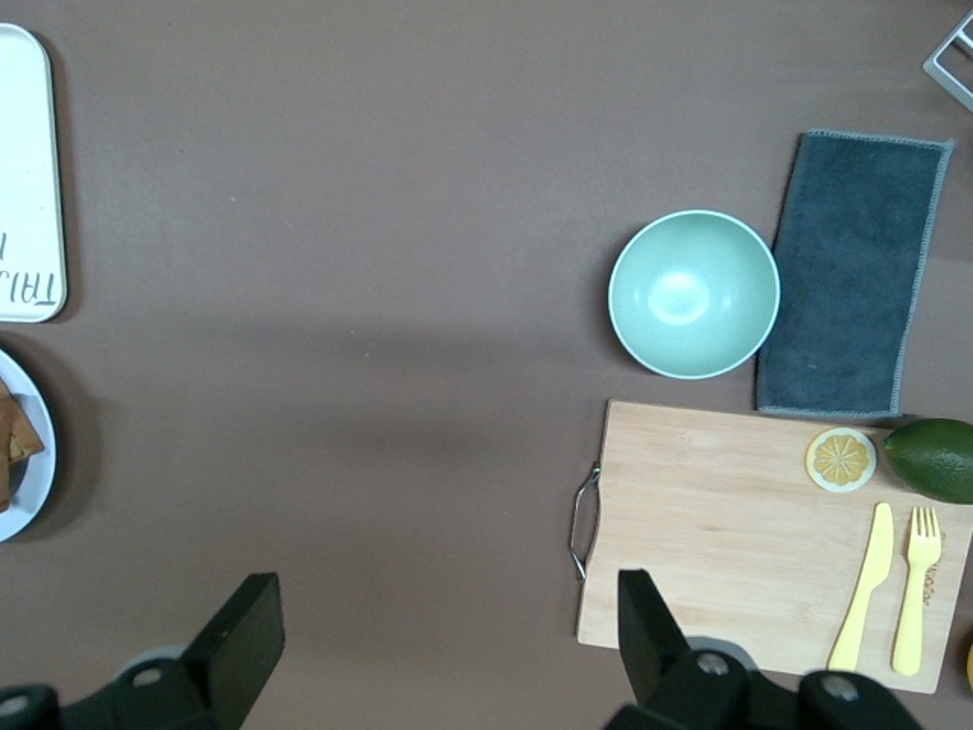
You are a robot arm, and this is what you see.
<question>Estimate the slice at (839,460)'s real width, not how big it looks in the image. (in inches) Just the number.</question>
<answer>2.3</answer>
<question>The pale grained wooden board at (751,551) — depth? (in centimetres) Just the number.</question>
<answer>52.9</answer>
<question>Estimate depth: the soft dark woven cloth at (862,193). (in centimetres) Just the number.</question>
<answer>48.6</answer>
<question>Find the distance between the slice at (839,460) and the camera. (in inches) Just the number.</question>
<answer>20.1</answer>
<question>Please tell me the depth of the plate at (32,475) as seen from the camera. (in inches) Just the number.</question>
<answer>21.7</answer>
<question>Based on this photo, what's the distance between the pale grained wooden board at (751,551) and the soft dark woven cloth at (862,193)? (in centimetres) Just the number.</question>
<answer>32.3</answer>
